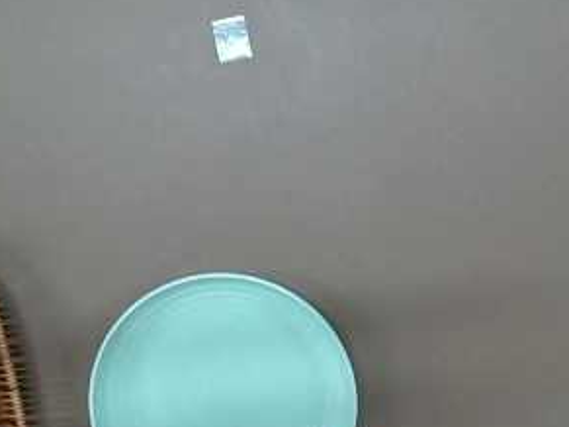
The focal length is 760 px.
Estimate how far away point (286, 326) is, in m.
0.57
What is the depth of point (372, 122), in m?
0.55
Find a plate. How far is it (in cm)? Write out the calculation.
Pixel: (223, 384)
Edges: (90, 401), (356, 401)
Apparent size = 356 − 90 = 266 px
Actual size ≈ 19.7 cm
Depth = focal length × actual size / apparent size = 760 × 19.7 / 266 = 56.3 cm
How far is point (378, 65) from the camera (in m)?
0.54
